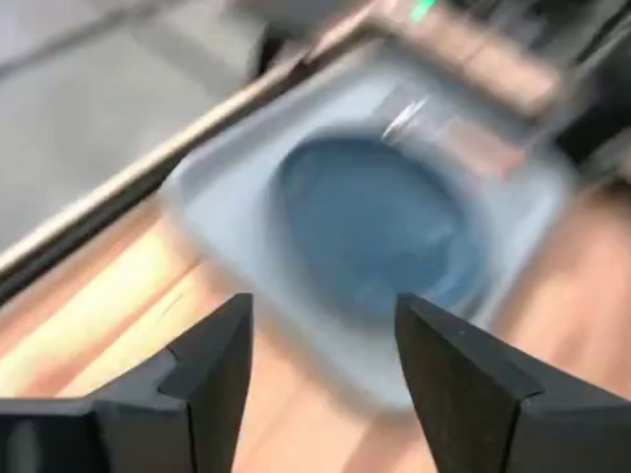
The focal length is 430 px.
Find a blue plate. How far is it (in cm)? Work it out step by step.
Pixel: (385, 238)
Edges: (286, 235), (474, 220)
Apparent size = sqrt((474 - 286)**2 + (235 - 220)**2) = 189 px
Actual size ~ 22.9 cm
Distance = focal length * actual size / apparent size = 430 * 22.9 / 189 = 52.1 cm
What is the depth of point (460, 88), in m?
0.658
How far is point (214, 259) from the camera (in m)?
0.443
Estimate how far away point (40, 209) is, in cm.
138.2
